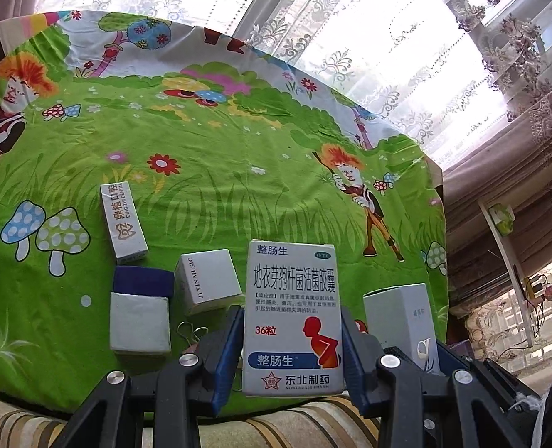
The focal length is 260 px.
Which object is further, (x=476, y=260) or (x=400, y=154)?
(x=476, y=260)

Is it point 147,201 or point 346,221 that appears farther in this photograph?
point 346,221

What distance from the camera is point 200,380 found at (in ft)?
0.223

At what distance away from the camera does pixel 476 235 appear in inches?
50.78

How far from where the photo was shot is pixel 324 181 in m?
0.412

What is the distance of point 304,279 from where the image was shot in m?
0.110

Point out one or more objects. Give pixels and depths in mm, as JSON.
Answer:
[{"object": "medicine box", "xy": [292, 319], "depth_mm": 100}]

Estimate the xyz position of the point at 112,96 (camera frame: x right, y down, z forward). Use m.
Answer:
(-0.244, -0.195, 0.291)

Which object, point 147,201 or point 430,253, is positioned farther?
point 430,253

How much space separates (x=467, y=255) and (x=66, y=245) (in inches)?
75.09

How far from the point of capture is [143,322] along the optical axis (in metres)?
0.148

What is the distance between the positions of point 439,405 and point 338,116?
2.014 feet

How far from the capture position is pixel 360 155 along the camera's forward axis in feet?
1.793

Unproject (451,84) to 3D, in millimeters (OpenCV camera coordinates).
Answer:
(563, -478, 605)

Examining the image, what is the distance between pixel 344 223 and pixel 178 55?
459 mm

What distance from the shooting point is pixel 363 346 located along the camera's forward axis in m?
0.083

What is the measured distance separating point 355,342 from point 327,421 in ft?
0.449

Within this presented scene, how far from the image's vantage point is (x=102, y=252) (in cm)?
18.7
